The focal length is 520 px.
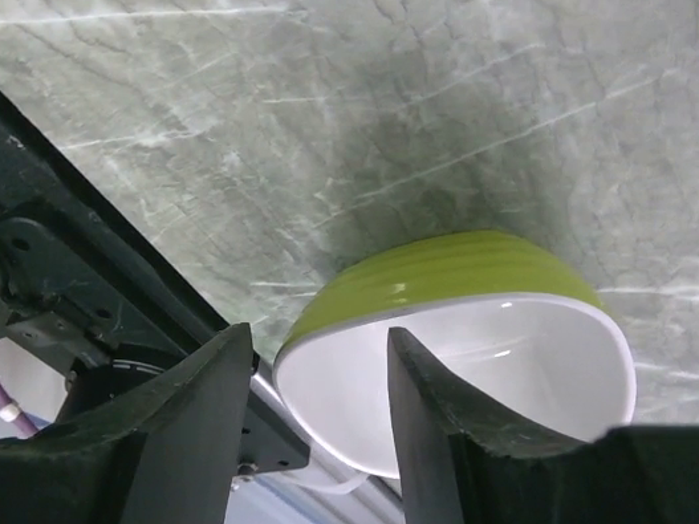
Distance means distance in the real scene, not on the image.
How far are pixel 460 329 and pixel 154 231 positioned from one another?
11.7cm

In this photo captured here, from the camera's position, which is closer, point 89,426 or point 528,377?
point 89,426

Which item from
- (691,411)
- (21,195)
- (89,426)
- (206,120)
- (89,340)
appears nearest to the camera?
(89,426)

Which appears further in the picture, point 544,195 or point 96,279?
point 96,279

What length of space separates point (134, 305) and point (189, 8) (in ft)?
0.39

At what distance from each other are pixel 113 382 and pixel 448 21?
17.9 cm

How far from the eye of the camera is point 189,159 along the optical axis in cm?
15.9

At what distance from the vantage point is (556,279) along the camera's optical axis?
131 millimetres

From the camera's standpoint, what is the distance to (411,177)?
15.9cm

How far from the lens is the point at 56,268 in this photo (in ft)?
0.62

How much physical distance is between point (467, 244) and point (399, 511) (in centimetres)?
27.5

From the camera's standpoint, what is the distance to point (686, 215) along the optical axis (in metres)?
0.16

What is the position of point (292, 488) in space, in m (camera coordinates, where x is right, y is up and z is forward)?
(-0.038, -0.149, 0.339)

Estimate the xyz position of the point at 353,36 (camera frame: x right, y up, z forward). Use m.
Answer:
(0.001, 0.056, 0.130)

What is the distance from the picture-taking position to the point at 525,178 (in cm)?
15.7

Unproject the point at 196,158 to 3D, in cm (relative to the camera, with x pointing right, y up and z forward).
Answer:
(-4.7, 3.2, 15.8)

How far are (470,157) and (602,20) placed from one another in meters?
0.05

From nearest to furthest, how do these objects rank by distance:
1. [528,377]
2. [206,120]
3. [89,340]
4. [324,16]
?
[324,16] < [206,120] < [528,377] < [89,340]

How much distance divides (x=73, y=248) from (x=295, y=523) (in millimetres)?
293

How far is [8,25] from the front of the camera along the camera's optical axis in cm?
13.2

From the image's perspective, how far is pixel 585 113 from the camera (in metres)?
0.14

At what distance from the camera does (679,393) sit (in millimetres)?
234

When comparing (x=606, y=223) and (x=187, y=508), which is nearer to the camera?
(x=187, y=508)
